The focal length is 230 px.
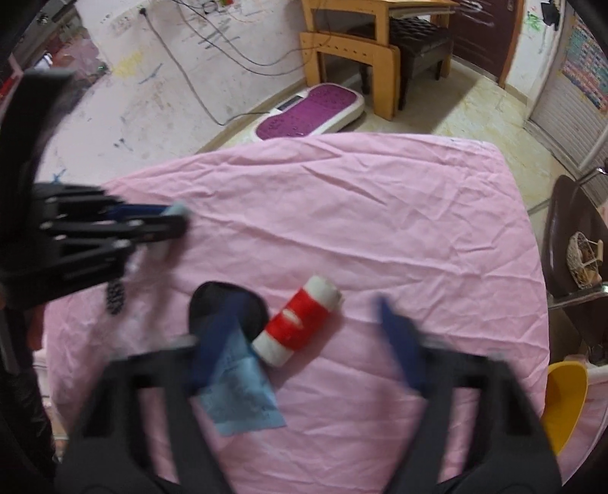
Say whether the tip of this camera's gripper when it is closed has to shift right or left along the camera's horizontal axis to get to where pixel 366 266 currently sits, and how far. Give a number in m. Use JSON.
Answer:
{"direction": "right", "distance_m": 0.034}

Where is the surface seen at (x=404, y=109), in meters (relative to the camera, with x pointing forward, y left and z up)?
(1.210, -0.603, 0.812)

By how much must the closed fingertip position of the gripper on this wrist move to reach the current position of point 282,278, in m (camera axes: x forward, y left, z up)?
(0.013, 0.017, 0.012)

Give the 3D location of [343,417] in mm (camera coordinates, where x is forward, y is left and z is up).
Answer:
(104, -20, -101)

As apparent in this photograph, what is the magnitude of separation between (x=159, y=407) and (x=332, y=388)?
0.131m

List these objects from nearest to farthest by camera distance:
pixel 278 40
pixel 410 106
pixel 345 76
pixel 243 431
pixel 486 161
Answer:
1. pixel 243 431
2. pixel 486 161
3. pixel 278 40
4. pixel 410 106
5. pixel 345 76

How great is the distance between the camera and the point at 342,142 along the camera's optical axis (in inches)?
6.99

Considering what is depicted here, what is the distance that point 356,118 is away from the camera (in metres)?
1.217

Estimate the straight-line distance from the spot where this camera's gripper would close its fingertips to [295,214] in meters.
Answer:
0.062

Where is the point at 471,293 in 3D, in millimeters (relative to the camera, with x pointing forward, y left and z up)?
(119, -103, -34)

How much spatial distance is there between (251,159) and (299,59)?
149.7 cm

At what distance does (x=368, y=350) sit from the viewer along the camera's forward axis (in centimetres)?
11.8

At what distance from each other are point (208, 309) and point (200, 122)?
1.303 meters

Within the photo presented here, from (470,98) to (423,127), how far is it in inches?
28.39

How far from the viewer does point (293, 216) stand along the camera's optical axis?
15.8 centimetres

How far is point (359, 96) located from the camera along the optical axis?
1132 mm

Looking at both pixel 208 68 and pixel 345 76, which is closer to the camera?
pixel 208 68

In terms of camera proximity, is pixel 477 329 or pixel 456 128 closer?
pixel 477 329

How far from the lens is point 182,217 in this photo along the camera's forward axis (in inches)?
6.12

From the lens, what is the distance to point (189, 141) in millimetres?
1116

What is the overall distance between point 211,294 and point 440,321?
0.140 m

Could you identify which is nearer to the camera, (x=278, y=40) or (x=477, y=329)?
(x=477, y=329)

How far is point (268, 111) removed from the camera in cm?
136.1

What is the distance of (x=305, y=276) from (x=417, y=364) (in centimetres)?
8.5

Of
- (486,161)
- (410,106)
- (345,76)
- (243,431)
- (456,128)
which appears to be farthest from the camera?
(345,76)

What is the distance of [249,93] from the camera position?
1170 millimetres

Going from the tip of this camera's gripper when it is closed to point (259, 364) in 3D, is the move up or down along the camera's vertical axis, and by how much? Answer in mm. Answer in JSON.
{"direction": "down", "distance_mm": 36}
